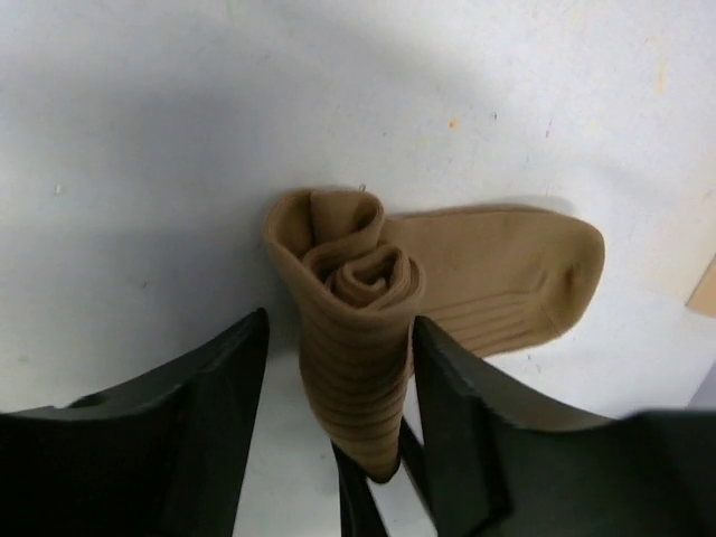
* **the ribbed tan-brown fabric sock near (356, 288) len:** 3.8 in
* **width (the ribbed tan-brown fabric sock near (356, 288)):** 1.5 in
